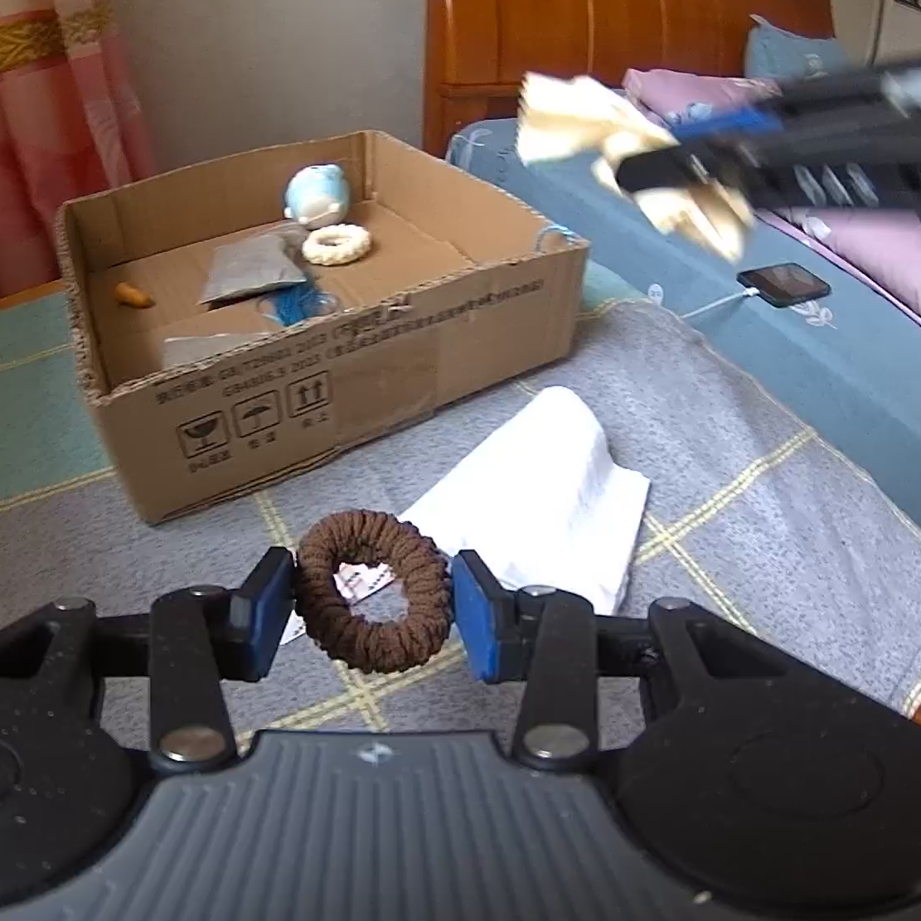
Would a small pan to the left move the pale blue plush toy closer to the edge of the picture? -> no
If the pale blue plush toy were laid flat and centered on top of the open-topped brown cardboard box at [315, 323], would it overhang the edges? -> no
Is the open-topped brown cardboard box at [315, 323] less likely than the pale blue plush toy to fit entirely within the robot hand? -> yes
